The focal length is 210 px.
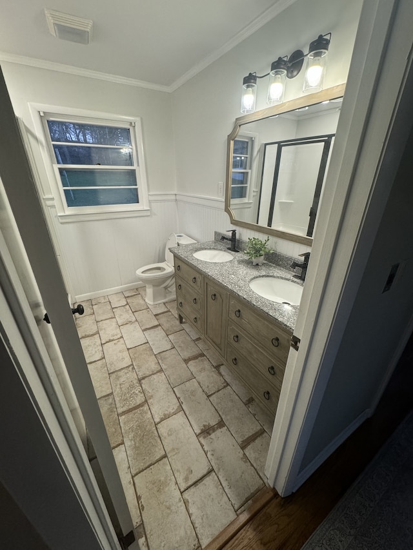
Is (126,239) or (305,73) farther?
(126,239)

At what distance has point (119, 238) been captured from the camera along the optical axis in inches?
112

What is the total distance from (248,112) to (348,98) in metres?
1.44

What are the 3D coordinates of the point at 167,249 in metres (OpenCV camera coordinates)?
(-0.55, -0.37, 3.04)

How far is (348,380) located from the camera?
0.98m

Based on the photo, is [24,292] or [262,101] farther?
[262,101]

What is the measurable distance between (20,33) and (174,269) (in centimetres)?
212

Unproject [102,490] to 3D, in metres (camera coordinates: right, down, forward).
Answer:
(-0.45, 0.93, 0.92)

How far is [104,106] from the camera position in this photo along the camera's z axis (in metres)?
2.32

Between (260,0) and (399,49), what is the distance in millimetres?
1477

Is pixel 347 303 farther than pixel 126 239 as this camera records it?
No

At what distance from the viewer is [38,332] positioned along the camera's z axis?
0.44 meters

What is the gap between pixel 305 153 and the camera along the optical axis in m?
1.41

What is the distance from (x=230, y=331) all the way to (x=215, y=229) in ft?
4.08

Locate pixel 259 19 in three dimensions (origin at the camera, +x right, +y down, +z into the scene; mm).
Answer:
(356, -1710, 1435)

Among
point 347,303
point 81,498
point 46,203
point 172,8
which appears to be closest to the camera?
point 81,498

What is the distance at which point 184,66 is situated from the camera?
2.06 metres

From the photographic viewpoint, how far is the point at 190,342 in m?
2.15

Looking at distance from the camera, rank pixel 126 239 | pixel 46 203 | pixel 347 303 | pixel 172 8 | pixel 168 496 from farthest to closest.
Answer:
pixel 126 239 → pixel 46 203 → pixel 172 8 → pixel 168 496 → pixel 347 303

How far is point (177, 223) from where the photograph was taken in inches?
125

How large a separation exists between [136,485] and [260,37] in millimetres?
2914

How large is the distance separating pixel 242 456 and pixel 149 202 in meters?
2.79

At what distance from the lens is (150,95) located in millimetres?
2473
